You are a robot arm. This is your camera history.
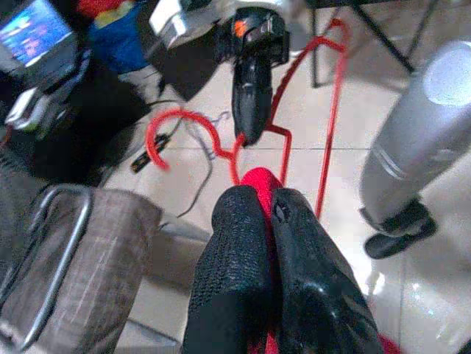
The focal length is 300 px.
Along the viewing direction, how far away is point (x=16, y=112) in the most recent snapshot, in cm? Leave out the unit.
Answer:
111.2
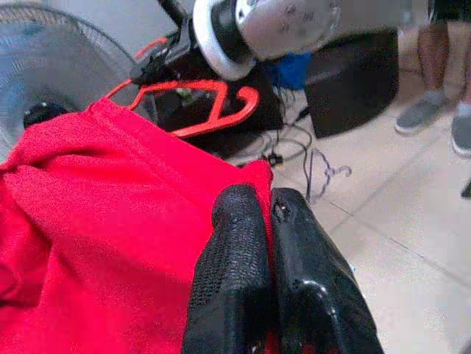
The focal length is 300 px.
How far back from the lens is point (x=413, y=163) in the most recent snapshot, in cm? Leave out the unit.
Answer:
110.9
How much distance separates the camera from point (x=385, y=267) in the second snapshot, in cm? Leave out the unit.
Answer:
88.3
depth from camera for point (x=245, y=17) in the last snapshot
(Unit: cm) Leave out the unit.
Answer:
20.4
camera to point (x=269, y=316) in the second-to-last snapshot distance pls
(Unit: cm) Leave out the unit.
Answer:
6.1
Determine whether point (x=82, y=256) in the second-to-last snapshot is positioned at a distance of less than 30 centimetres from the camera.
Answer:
no
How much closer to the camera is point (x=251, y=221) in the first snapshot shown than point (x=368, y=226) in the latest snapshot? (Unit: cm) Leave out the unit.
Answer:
92.5
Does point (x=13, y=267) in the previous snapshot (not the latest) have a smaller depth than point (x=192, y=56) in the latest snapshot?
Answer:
no
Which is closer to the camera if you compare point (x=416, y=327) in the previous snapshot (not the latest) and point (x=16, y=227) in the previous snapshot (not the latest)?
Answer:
point (x=416, y=327) in the previous snapshot (not the latest)
